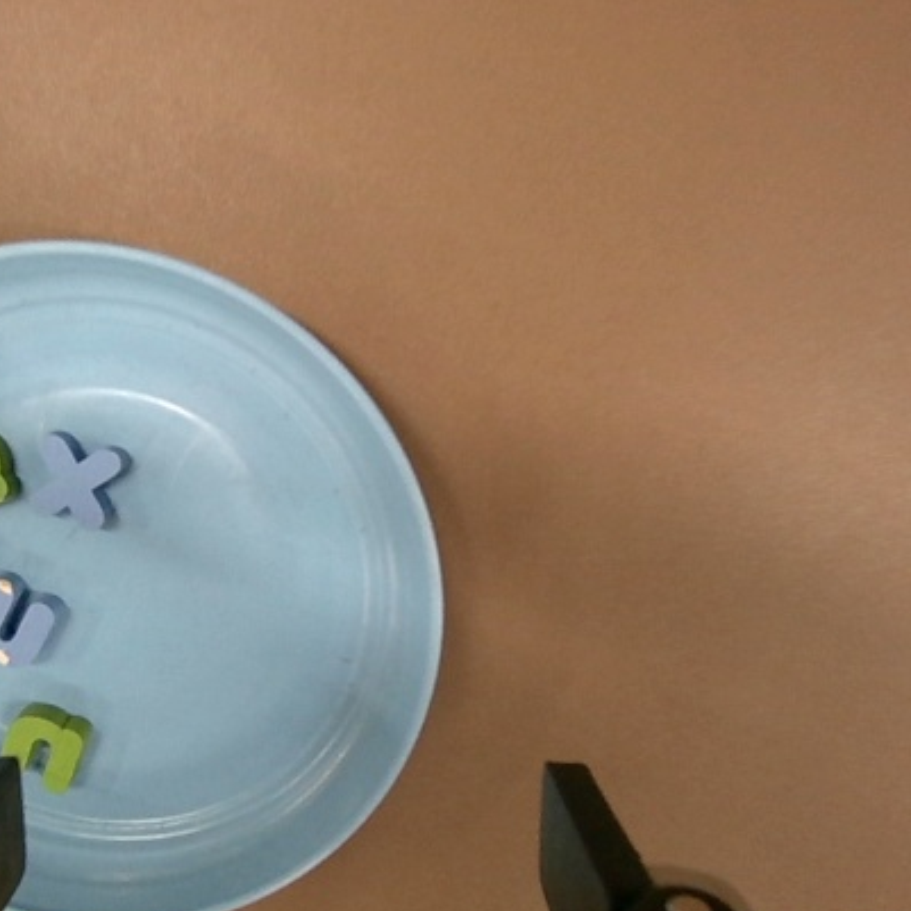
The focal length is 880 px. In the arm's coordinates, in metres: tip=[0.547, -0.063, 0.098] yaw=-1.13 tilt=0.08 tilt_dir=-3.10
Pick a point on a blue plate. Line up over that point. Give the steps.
Blue plate: pixel (246, 644)
Spot straight below the gripper: (312, 633)
Error right in the picture ≈ -0.020 m
Error up in the picture ≈ -0.004 m
Picture right, in the arm's axes = (cos(yaw), sin(yaw)) = (cos(-1.13), sin(-1.13)) = (0.427, -0.904)
Picture up, in the arm's axes = (-sin(yaw), cos(yaw)) = (0.904, 0.427)
Move = error right × picture right + error up × picture up = -0.020 × (0.427, -0.904) + (-0.004) × (0.904, 0.427) = (-0.012, 0.016) m
Goal = tip + move = (0.547, -0.063) + (-0.012, 0.016) = (0.535, -0.047) m
Length of the move = √((-0.012)² + 0.016²) = 0.02000 m
Lined up before the move (within 0.02 m)? 0.02000 ≥ 0.02, so no
